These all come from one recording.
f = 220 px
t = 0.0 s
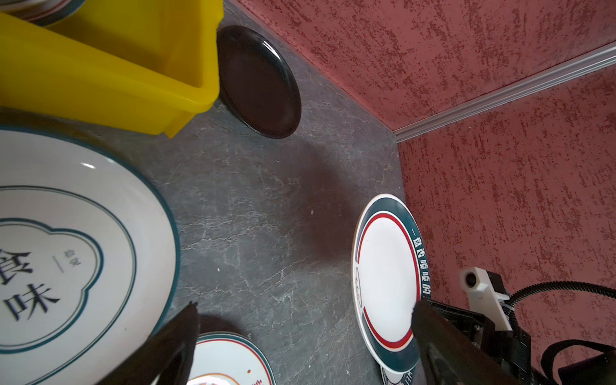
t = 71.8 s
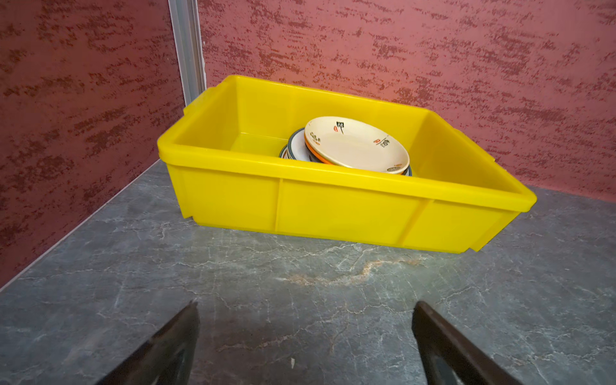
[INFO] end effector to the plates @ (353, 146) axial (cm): 26.0
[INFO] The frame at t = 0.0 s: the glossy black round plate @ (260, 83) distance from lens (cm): 32.1
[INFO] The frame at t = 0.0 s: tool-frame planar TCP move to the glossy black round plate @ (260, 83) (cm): 6.3 left, then 7.6 up
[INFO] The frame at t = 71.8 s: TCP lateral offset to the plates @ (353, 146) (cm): 7.6 right
